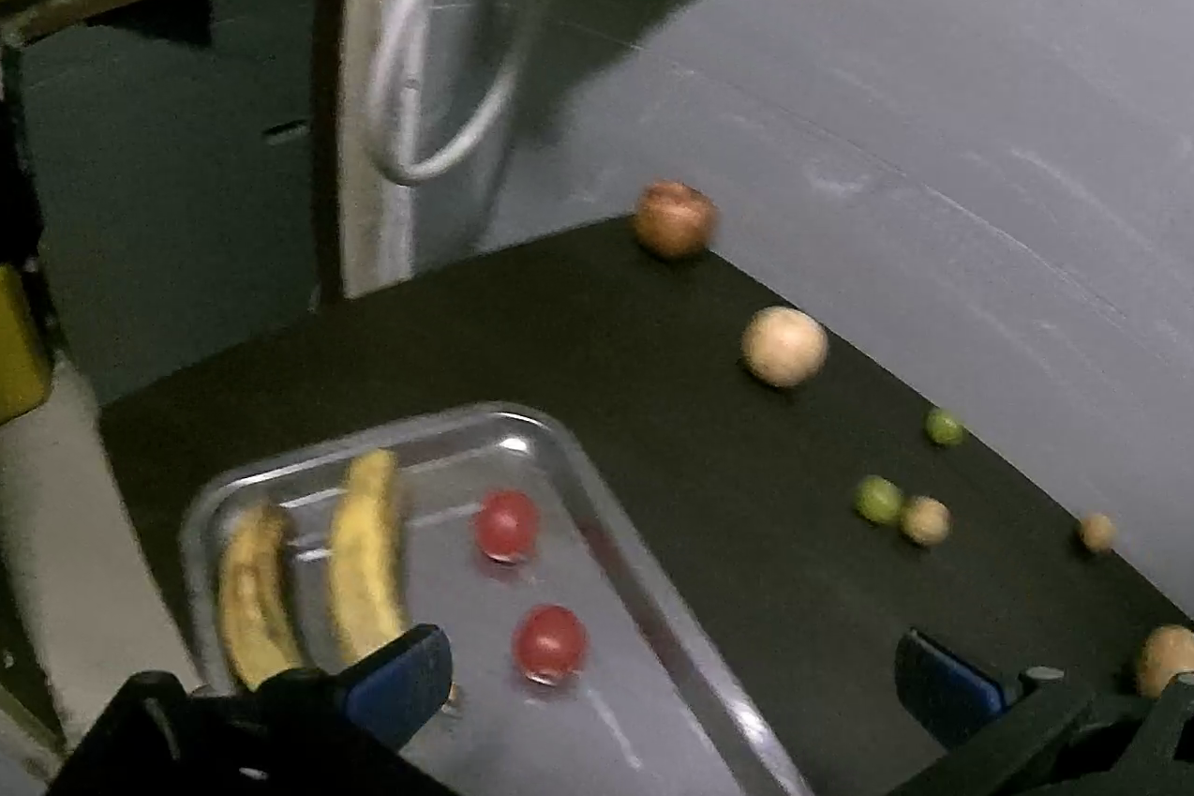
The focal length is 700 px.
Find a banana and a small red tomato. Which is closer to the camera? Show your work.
Banana: at (257, 636), depth ≈ 22.7 cm
Small red tomato: at (549, 649), depth ≈ 26.4 cm
Depths: 22.7 < 26.4
Closer to the camera: banana
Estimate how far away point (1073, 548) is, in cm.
42.3
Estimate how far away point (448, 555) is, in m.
0.31
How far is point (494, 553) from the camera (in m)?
0.30
